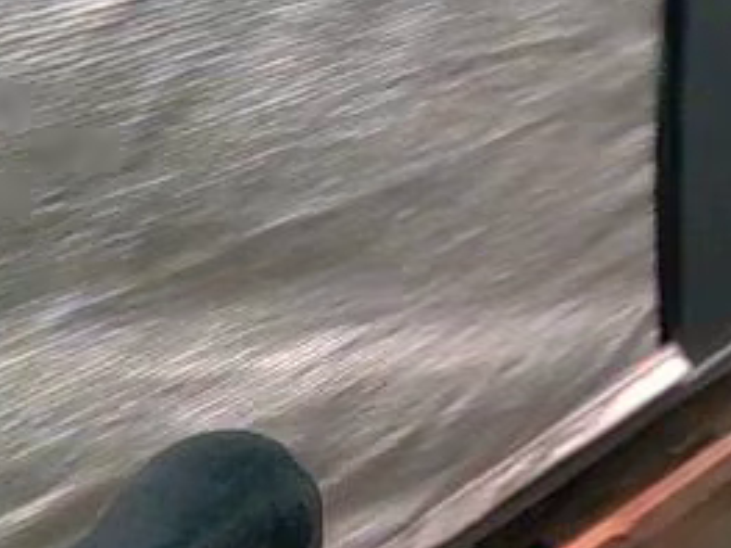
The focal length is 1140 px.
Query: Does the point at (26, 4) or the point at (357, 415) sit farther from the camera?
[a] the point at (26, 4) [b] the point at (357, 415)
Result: b
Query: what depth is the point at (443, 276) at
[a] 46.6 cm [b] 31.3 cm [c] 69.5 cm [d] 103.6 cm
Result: b
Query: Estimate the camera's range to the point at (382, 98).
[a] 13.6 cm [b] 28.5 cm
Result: b
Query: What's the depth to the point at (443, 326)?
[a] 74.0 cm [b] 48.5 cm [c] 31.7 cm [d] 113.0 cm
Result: c
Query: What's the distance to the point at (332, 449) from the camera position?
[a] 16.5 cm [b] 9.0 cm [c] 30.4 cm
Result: c
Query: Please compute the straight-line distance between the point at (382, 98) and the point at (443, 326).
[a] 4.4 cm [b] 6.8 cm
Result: b
